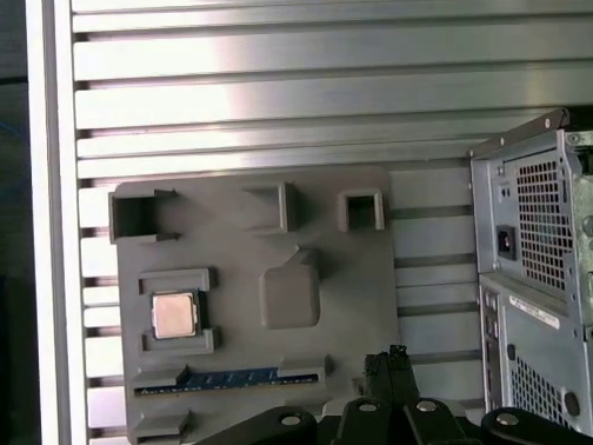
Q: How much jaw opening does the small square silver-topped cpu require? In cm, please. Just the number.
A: 3.4
